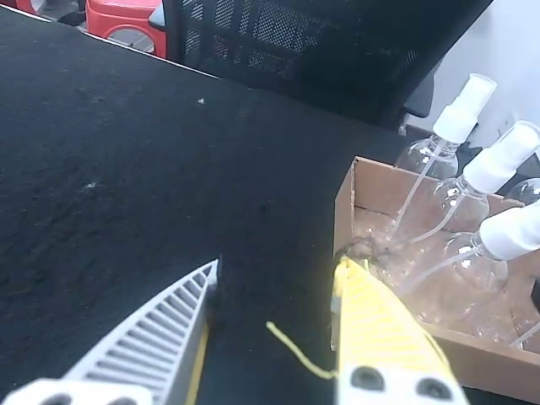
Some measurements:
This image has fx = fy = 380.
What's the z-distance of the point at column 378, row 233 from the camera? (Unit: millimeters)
It's about 345 mm away.
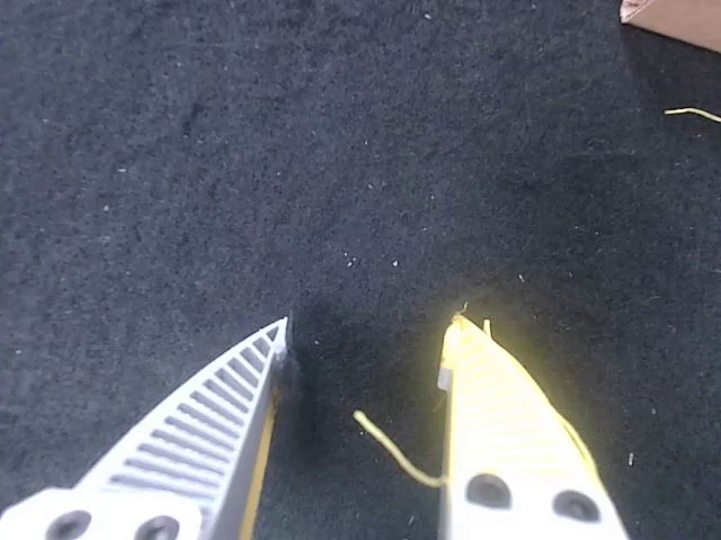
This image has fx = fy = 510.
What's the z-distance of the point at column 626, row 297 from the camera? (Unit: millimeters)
It's about 143 mm away.
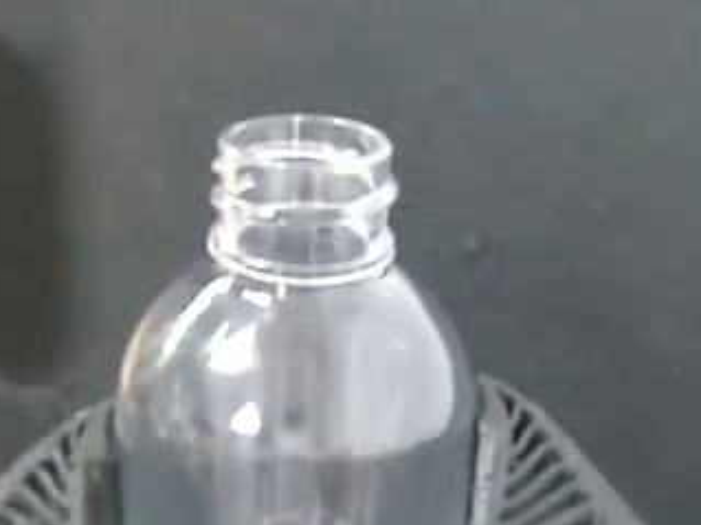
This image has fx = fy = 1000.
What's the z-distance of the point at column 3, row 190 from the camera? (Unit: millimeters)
It's about 281 mm away.
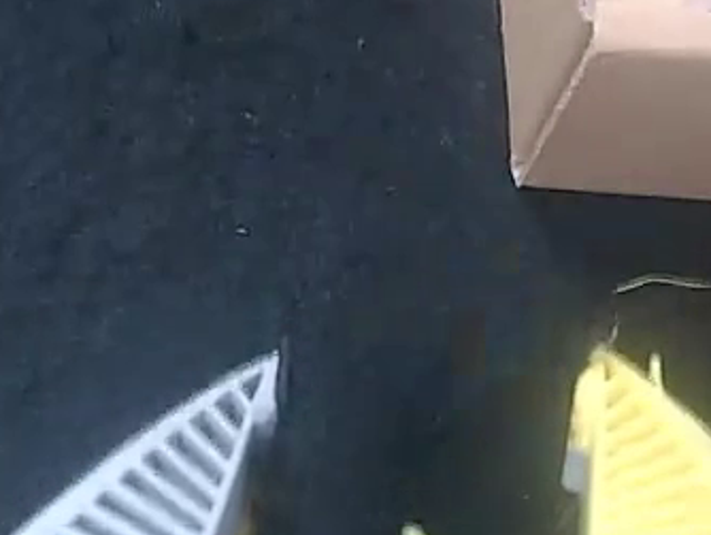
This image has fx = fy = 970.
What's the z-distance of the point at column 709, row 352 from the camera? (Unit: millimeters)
It's about 191 mm away.
